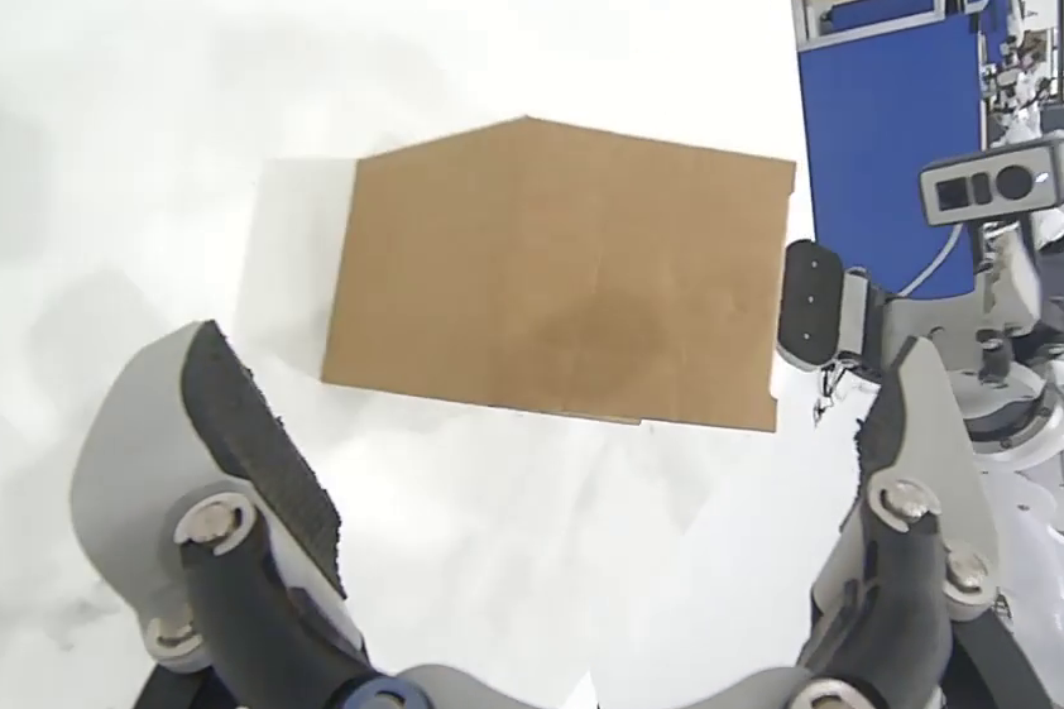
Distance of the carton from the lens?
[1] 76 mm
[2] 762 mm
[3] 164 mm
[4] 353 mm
[3] 164 mm
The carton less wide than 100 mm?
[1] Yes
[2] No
[1] Yes
